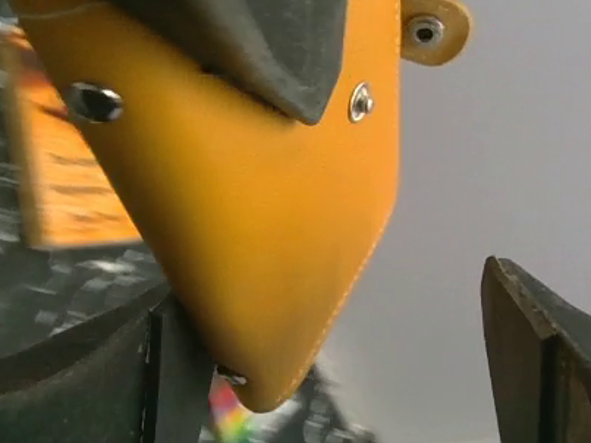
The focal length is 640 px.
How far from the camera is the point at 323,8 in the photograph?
0.089 metres

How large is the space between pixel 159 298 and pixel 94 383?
33mm

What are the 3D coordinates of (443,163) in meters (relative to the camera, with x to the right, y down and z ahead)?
(0.166, -0.064, 0.693)

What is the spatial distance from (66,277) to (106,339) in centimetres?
46.6

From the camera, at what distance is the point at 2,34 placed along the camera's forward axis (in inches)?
20.75

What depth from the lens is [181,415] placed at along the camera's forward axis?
0.386 feet

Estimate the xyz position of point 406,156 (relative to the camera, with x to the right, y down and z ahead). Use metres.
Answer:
(0.126, -0.073, 0.703)

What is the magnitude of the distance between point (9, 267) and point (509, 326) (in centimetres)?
45.2

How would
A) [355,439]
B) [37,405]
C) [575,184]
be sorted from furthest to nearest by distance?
[355,439]
[575,184]
[37,405]

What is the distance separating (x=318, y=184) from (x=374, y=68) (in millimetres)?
28

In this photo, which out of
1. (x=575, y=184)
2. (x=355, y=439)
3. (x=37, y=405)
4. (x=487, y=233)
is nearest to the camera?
(x=37, y=405)

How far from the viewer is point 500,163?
0.671 meters

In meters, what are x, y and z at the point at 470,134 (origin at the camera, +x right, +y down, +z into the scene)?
(0.189, -0.094, 0.666)

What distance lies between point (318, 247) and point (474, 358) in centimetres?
74.7

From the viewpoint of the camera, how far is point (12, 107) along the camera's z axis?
0.518 m

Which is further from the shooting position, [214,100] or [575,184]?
[575,184]

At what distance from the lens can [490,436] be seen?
86.6 centimetres

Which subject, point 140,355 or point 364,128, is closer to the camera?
point 140,355

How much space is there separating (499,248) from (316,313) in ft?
2.073

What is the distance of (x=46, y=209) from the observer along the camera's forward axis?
51.0 cm

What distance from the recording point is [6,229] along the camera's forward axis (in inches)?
19.69

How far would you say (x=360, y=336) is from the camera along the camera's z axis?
2.812 feet

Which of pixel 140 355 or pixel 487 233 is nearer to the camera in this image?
pixel 140 355
